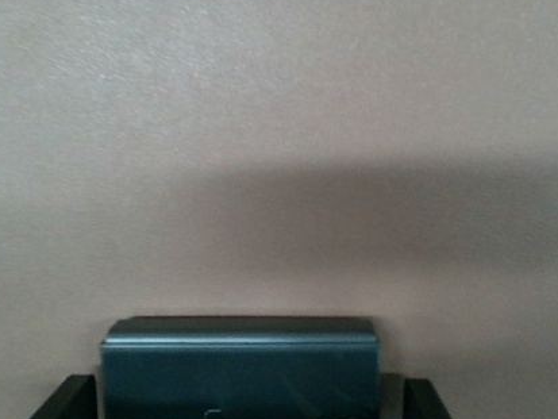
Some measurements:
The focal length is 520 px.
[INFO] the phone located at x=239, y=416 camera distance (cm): 14
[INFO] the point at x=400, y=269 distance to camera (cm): 15
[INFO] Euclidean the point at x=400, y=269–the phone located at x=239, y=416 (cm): 6
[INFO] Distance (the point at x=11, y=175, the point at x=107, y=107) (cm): 3
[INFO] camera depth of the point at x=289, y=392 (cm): 14
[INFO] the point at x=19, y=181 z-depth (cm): 15
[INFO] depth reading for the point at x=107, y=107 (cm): 14
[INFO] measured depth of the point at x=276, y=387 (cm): 14
